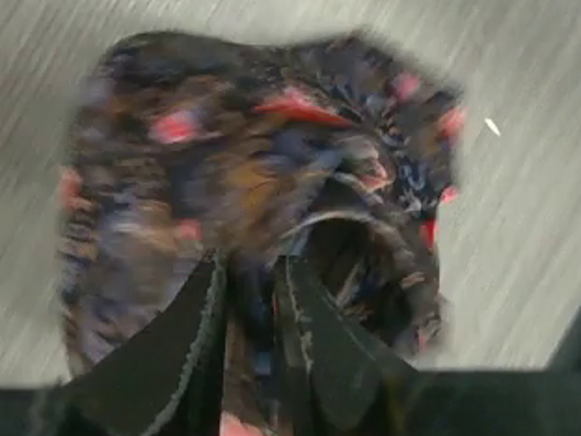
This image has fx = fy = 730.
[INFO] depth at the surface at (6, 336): 27.8 centimeters.
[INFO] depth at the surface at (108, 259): 16.7 centimeters.
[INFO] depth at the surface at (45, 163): 27.0 centimeters.
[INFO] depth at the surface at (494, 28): 32.1 centimeters.
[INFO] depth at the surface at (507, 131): 33.3 centimeters.
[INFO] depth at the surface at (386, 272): 15.0 centimeters.
